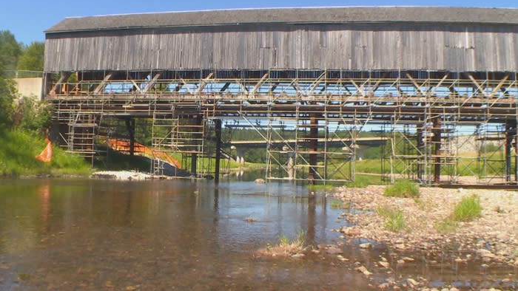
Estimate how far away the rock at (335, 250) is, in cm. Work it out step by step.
Edges: (326, 249), (342, 250)
Physical size ≈ 33.3 cm
Size in pixels = √((342 - 326)² + (250 - 249)²) = 16 px
Focal length ≈ 420 px
Depth = focal length × physical size / size in pixels = 420 × 33.3 / 16 = 874.1 cm
